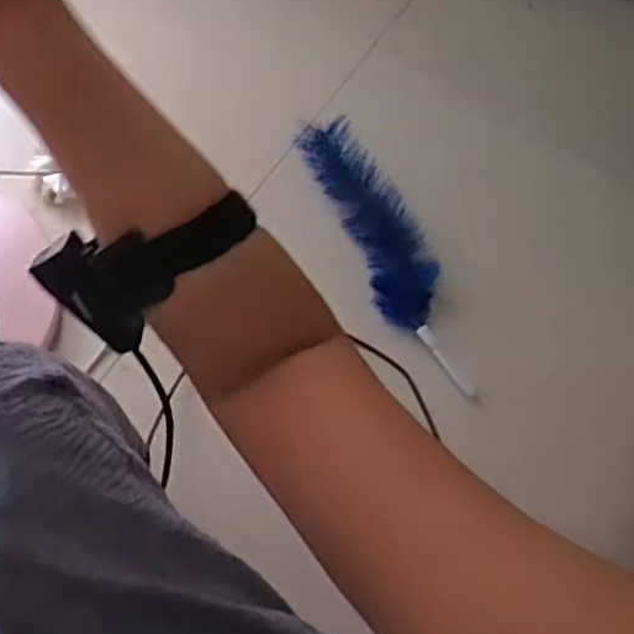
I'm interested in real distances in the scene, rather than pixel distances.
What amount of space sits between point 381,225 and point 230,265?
72.7 cm

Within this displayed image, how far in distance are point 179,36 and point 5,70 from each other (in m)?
1.164

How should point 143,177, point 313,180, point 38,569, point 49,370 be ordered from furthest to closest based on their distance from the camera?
point 313,180 → point 49,370 → point 38,569 → point 143,177

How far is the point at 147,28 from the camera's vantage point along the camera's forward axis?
1.371 m

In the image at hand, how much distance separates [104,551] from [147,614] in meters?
0.042

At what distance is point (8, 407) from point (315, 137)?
0.794 meters

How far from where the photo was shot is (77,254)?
385 millimetres

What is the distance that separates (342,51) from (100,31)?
46.4 cm

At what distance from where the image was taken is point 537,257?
1.487m

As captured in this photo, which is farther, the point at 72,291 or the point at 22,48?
the point at 72,291

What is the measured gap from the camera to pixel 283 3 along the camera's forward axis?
134.7cm

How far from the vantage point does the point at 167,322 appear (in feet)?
1.269

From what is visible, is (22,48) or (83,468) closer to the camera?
(22,48)

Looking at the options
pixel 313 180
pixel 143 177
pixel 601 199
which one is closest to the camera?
pixel 143 177

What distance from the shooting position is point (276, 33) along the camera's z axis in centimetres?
136.2

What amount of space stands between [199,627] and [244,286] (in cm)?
19.9

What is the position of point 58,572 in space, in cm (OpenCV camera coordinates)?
(-13.7, 13.4, 39.2)

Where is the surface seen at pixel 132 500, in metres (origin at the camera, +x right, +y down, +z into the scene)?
(-0.109, 0.107, 0.440)

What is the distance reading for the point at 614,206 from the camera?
1.207 metres

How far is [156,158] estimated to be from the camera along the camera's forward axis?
1.127ft

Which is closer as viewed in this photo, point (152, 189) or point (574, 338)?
point (152, 189)

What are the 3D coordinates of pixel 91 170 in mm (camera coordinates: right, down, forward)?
(-106, -69, 337)

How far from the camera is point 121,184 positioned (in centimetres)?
34.0
